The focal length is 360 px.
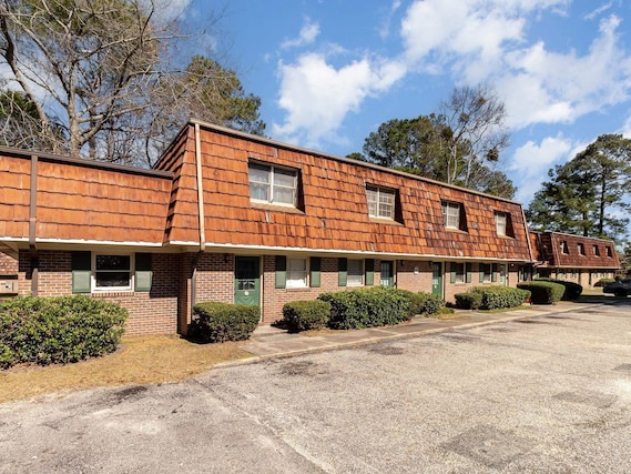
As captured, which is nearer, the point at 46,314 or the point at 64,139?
the point at 46,314

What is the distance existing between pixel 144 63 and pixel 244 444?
18.8 metres

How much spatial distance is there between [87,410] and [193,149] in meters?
7.07

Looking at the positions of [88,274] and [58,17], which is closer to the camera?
[88,274]

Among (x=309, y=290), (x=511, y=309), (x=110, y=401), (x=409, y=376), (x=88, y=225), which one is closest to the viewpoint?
(x=110, y=401)

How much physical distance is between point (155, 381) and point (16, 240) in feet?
15.8

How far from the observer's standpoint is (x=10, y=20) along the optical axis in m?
15.0

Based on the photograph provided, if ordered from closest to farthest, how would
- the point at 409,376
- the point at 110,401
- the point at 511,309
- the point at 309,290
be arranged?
the point at 110,401 < the point at 409,376 < the point at 309,290 < the point at 511,309

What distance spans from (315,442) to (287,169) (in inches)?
367

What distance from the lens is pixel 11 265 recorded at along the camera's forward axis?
32.1 meters

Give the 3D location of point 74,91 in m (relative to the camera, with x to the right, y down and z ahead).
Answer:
(-11.75, -7.09, 17.35)

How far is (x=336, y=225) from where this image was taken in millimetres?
12678

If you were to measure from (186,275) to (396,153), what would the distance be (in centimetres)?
3030

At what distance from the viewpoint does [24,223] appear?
8.14 meters

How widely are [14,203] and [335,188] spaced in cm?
920

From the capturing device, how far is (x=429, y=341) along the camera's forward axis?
34.4 ft

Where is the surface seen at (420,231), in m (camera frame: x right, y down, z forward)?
(4.51, -0.24, 15.87)

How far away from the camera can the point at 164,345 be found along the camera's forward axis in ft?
29.4

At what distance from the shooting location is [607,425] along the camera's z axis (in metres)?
4.98

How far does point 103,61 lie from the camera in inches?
671

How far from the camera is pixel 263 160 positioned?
11591 millimetres

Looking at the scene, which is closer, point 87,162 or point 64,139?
point 87,162

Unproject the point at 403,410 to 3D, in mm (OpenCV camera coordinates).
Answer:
(1266, 2513, 5355)
